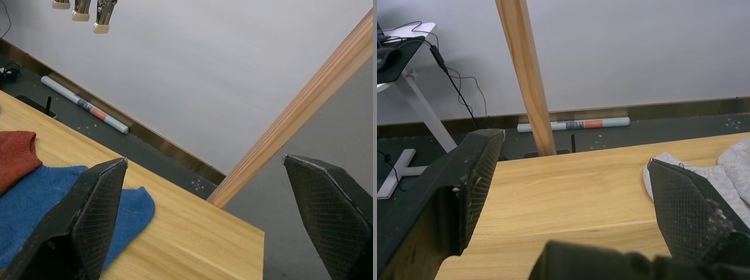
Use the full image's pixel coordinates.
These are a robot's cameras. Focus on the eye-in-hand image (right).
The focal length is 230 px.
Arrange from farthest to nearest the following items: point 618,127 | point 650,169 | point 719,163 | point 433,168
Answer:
point 618,127
point 719,163
point 650,169
point 433,168

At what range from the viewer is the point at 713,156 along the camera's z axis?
0.279 m

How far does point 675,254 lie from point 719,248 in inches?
0.81

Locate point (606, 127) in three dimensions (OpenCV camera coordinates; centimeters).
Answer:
(23.1, -6.2, 124.7)

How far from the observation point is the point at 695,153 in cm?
29.1

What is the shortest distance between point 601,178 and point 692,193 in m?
0.250

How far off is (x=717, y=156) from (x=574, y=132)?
102.9 cm

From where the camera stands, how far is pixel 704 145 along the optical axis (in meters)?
0.294

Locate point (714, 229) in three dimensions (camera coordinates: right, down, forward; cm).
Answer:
(4.2, 2.5, 6.3)

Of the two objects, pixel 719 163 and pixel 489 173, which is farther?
pixel 719 163

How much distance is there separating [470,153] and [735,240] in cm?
7.7

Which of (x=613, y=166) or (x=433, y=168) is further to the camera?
(x=613, y=166)

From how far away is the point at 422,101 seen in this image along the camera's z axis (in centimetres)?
83.4

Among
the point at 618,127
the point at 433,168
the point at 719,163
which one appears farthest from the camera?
the point at 618,127

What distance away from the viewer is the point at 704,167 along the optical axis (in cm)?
27.2

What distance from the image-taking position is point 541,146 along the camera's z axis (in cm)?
34.1

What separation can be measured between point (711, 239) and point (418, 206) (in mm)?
82

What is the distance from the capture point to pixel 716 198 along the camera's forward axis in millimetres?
68

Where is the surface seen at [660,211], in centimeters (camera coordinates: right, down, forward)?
(3.9, 2.9, 9.2)

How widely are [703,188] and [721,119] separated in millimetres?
1201

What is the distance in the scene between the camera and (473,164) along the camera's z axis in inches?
2.56

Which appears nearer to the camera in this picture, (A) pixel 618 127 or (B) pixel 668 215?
(B) pixel 668 215

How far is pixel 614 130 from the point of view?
1221 millimetres
